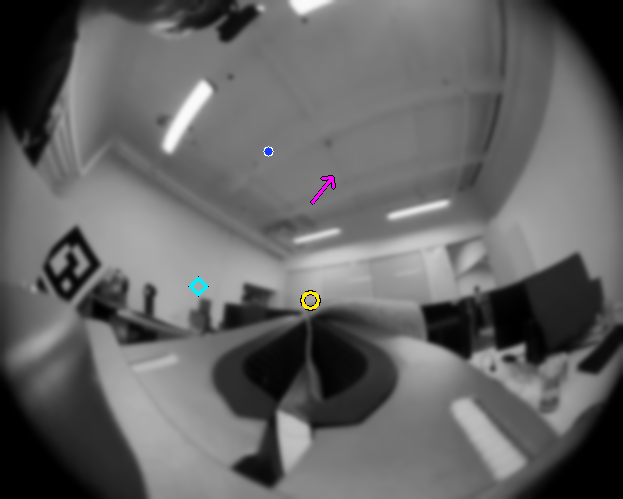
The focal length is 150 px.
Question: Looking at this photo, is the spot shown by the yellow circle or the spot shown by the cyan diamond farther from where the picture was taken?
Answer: The spot shown by the yellow circle.

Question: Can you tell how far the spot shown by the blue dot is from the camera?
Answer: Approx. 217 cm.

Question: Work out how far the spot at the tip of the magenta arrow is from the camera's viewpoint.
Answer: Approx. 277 cm.

